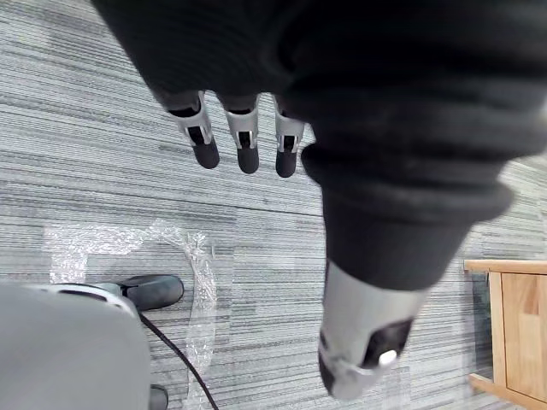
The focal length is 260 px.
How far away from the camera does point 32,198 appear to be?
49.0 cm

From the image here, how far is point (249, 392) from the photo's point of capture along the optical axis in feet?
1.943

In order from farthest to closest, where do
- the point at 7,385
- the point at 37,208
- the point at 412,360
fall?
the point at 412,360
the point at 37,208
the point at 7,385

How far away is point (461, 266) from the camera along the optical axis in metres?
0.891

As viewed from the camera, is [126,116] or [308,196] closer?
[126,116]

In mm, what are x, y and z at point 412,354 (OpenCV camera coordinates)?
(397, 422, 773)

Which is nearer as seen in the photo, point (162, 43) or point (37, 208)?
point (162, 43)

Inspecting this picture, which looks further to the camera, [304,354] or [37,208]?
[304,354]

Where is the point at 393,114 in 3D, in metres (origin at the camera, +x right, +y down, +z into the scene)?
(0.021, -0.019, 0.048)

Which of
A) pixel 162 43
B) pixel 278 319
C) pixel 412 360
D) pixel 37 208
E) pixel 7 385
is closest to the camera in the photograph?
pixel 162 43

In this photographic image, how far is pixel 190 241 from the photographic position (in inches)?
22.90

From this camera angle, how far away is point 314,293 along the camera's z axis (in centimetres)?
68.2

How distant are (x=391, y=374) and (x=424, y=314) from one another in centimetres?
20.8

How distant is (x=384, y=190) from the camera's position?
50 mm

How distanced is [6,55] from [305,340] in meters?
0.893

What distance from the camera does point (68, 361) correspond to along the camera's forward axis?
14.9cm

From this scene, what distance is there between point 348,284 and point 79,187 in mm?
621

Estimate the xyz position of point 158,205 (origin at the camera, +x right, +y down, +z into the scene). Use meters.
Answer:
(-0.265, -0.018, 0.567)

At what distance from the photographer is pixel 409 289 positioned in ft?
0.195

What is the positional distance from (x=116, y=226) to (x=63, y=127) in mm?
224

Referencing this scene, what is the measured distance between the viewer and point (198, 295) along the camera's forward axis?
576 millimetres

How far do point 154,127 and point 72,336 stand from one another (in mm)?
527

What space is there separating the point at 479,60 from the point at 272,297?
2.105 ft
